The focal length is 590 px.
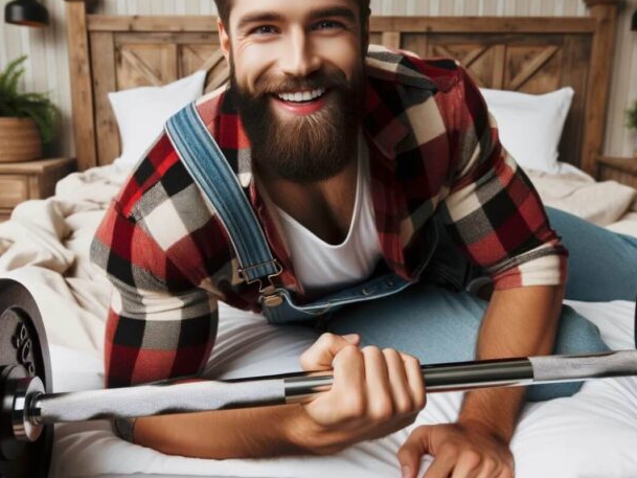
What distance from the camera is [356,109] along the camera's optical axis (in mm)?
760

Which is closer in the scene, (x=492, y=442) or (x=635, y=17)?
(x=492, y=442)

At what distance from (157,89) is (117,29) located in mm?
368

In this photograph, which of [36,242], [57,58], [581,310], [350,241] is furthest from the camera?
[57,58]

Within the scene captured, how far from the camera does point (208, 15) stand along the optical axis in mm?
2703

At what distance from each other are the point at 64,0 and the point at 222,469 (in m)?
2.62

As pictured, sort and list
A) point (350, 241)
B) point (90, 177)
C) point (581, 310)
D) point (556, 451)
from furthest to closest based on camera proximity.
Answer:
point (90, 177), point (581, 310), point (350, 241), point (556, 451)

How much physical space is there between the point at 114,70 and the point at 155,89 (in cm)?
29

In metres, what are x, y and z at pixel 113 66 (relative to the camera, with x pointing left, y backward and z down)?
(0.94, -2.72, -0.80)

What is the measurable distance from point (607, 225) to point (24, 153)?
89.5 inches

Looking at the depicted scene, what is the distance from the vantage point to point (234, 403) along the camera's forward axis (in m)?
0.57

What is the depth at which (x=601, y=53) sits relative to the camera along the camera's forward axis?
2.57 m

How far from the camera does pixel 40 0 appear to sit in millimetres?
2738

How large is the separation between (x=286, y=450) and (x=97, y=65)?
249 centimetres

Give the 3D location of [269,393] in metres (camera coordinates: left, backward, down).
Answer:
(0.05, -0.56, 0.15)

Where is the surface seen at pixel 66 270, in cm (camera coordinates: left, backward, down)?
(59, -141, 7)

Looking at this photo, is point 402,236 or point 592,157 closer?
point 402,236

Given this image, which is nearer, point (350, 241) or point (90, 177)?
point (350, 241)

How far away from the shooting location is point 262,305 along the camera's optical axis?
3.06 ft

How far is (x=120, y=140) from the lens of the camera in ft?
9.19

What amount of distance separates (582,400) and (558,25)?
7.47 feet

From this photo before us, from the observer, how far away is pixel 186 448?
706 mm

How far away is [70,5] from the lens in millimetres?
2628
